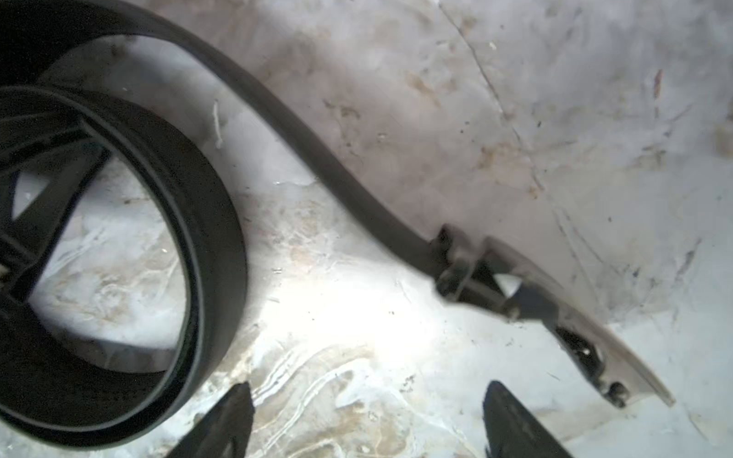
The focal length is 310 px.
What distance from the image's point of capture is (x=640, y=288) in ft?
0.43

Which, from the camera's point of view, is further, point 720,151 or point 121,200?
point 121,200

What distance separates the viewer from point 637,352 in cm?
13.6

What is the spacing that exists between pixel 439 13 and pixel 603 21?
6.0 centimetres

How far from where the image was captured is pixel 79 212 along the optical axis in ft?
0.52

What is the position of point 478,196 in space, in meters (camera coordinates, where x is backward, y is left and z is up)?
(-0.131, -0.048, 0.013)

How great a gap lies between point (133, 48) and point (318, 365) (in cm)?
16.1

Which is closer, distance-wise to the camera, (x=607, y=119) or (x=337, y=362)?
(x=607, y=119)

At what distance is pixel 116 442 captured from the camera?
0.14m

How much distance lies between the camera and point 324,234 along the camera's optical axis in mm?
143

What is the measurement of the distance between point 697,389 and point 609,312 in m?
0.05

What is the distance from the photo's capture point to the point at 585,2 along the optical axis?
11.2 cm

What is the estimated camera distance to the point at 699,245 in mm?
124

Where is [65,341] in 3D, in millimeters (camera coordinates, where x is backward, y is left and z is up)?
(-175, 170, -59)

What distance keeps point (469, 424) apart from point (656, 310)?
3.79 inches

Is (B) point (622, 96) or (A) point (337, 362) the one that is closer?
(B) point (622, 96)

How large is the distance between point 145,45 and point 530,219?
7.16 inches

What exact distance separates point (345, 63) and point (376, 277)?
0.09 meters

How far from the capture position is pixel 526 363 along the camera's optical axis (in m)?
0.14

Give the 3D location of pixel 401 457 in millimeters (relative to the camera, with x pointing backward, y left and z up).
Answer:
(-164, -18, -112)

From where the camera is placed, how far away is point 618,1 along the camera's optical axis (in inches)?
4.35
